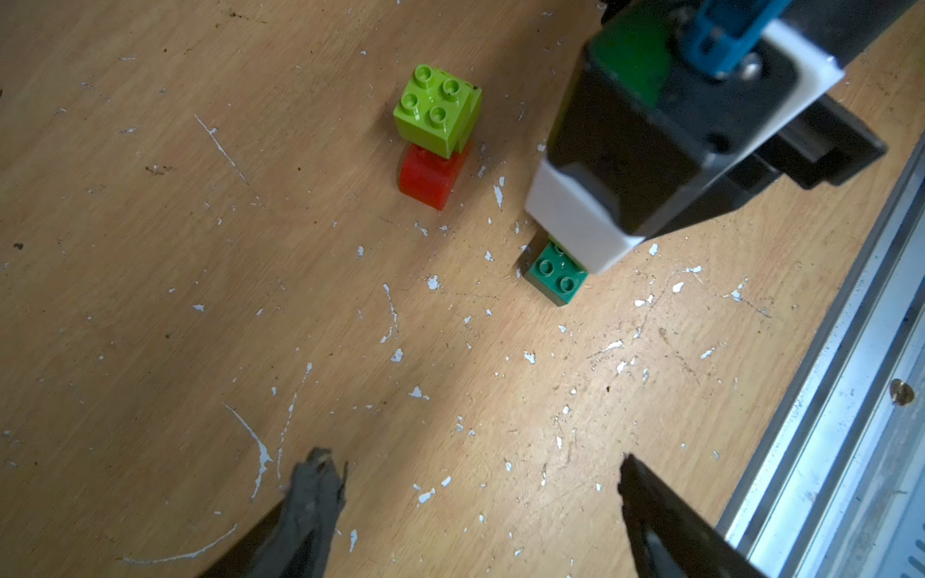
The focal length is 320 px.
Query: Does the end effector need a leftward or rightward shift to align with the lime green brick @ 438,107?
Result: left
Query: Does the end effector need a leftward or rightward shift to align with the red plastic brick @ 429,175?
Result: left
Query: How deep is the red plastic brick @ 429,175 relative to the fingertips, in the gripper's pointing direction?
Result: 15.3 centimetres
Query: Give the along-axis distance from the fingertip plane to the lime green brick @ 438,107.
Result: 12.6 centimetres
Query: vertical offset, wrist-cam image, gripper line to the red plastic brick @ 429,175
Result: up by 5.7 centimetres
